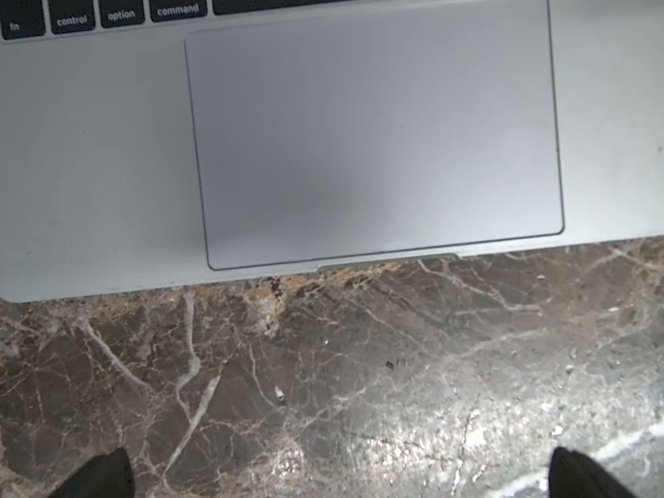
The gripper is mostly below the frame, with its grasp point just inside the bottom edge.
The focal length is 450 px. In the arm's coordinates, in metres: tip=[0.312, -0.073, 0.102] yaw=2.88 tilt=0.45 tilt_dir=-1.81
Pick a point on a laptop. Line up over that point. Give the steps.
Laptop: pixel (319, 46)
Spot straight below the gripper: (340, 346)
Gap right in the picture ≈ -0.007 m
Gap up in the picture ≈ 0.109 m
Picture right, in the arm's axes = (cos(yaw), sin(yaw)) = (cos(2.88), sin(2.88)) = (-0.966, 0.259)
Picture up, in the arm's axes = (-sin(yaw), cos(yaw)) = (-0.259, -0.966)
Move = gap right · picture right + gap up · picture up = -0.007 · (-0.966, 0.259) + 0.109 · (-0.259, -0.966) = (-0.021, -0.107) m
Target = tip + move = (0.312, -0.073) + (-0.021, -0.107) = (0.291, -0.180) m
Distance to move = √((-0.021)² + (-0.107)²) = 0.109 m
Lined up before moving (within 0.02 m)? 0.109 ≥ 0.02, so no
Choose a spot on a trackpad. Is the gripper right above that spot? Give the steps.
Trackpad: pixel (373, 121)
Spot straight below the gripper: (340, 346)
Gap right in the picture ≈ 0.013 m
Gap up in the picture ≈ 0.083 m
Picture right, in the arm's axes = (cos(yaw), sin(yaw)) = (cos(2.88), sin(2.88)) = (-0.966, 0.259)
Picture up, in the arm's axes = (-sin(yaw), cos(yaw)) = (-0.259, -0.966)
Move = gap right · picture right + gap up · picture up = 0.013 · (-0.966, 0.259) + 0.083 · (-0.259, -0.966) = (-0.034, -0.077) m
Target = tip + move = (0.312, -0.073) + (-0.034, -0.077) = (0.278, -0.150) m
Distance to move = √((-0.034)² + (-0.077)²) = 0.084 m
Lined up (within 0.02 m)? 0.084 ≥ 0.02, so no
